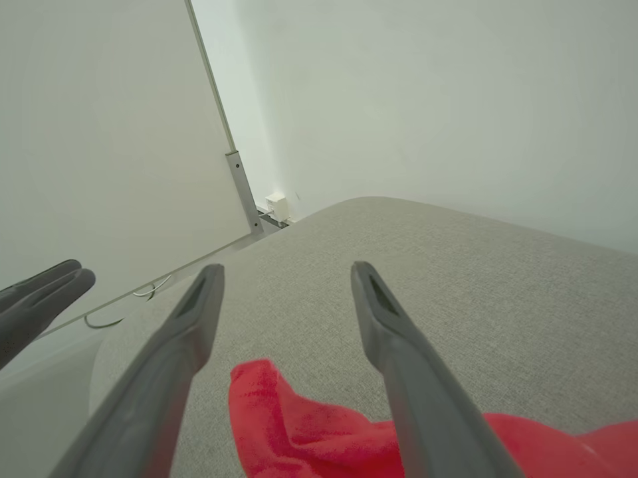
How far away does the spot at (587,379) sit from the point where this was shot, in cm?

That's 19.4 cm.

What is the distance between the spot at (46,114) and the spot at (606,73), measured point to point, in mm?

approx 1094 mm

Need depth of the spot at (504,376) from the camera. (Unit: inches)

Depth: 8.2 in.

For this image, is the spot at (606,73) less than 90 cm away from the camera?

Yep

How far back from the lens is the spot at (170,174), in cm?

It's roughly 96.9 cm from the lens.

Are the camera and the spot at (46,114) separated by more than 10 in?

Yep

